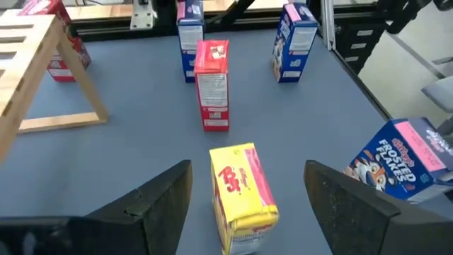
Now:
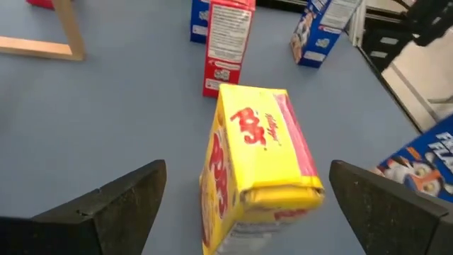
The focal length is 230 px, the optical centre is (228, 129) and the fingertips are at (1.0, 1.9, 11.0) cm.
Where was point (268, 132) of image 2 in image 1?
[241, 182]
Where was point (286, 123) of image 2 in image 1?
[252, 172]
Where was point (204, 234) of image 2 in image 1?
[221, 241]
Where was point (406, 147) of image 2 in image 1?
[364, 150]
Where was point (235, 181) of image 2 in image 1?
[225, 215]
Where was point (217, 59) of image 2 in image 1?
[209, 106]
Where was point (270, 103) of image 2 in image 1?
[242, 158]
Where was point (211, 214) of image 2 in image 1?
[222, 229]
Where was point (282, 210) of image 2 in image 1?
[255, 227]
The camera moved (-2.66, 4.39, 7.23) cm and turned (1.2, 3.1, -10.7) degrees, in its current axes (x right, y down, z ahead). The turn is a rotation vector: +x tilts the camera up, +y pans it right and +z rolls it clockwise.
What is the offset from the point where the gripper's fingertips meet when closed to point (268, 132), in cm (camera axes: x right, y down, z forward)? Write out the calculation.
In image 1: (241, 182)
Lens distortion: small
Without the rotation = (241, 182) rotated by (-1.2, -3.1, 10.7) degrees = (218, 187)
Disparity in y = 187 − 132 = 55 px
Pixels from centre = 187 − 129 = 58 px
Depth = (focal length × move down − pixels from centre × move ahead) / disparity = (230 × 4.39 − 58 × 7.23) / 55 = (1009.7 − 419.34) / 55 = 590.36 / 55 = 10.7 cm
Right of the camera = (x − centre x) × depth / focal length = (268 − 228) × 10.7 / 230 = 1.9 cm
Down from the camera = (y − centre y) × depth / focal length = (132 − 129) × 10.7 / 230 = 0.1 cm
From the fingertips = (right, down, depth) − fingertips = (1.9, 0.1, 10.7) − (1.0, 1.9, 11.0) = (0.9, -1.8, -0.3) cm
Would closing now pinch that exact spot? maybe
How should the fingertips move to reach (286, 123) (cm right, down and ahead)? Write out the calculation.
In image 1: (252, 172)
Lens distortion: small
Without the rotation = (252, 172) rotated by (-1.2, -3.1, 10.7) degrees = (231, 179)
Disparity in y = 179 − 123 = 56 px
Pixels from centre = 179 − 129 = 50 px
Depth = (focal length × move down − pixels from centre × move ahead) / disparity = (230 × 4.39 − 50 × 7.23) / 56 = (1009.7 − 361.5) / 56 = 648.2 / 56 = 11.6 cm
Right of the camera = (x − centre x) × depth / focal length = (286 − 228) × 11.6 / 230 = 2.9 cm
Down from the camera = (y − centre y) × depth / focal length = (123 − 129) × 11.6 / 230 = -0.3 cm
From the fingertips = (right, down, depth) − fingertips = (2.9, -0.3, 11.6) − (1.0, 1.9, 11.0) = (1.9, -2.2, 0.6) cm
Would closing now pinch that exact spot? no
